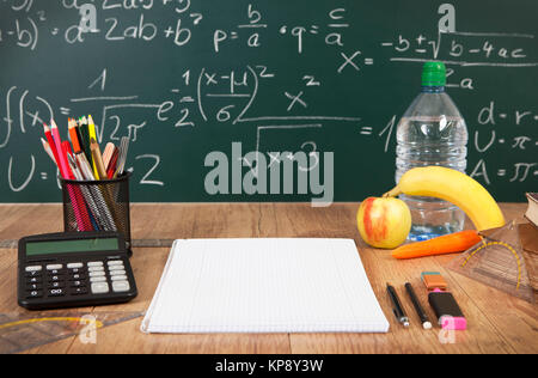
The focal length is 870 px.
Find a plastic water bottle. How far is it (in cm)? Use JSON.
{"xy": [432, 148], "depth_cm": 120.1}
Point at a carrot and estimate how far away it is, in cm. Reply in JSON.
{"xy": [439, 245], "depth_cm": 96.6}
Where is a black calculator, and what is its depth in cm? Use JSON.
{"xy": [74, 270], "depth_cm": 84.5}
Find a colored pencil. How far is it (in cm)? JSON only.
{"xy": [65, 174], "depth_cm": 94.0}
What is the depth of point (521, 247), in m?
0.87
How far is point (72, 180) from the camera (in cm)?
92.5
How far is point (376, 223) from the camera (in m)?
0.97
